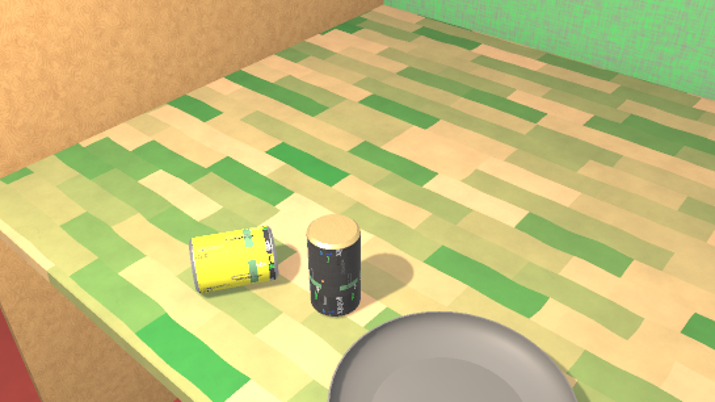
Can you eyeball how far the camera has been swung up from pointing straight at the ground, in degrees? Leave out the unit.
53
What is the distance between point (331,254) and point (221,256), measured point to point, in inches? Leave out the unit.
6.2
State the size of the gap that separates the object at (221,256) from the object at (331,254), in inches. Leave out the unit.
1.8
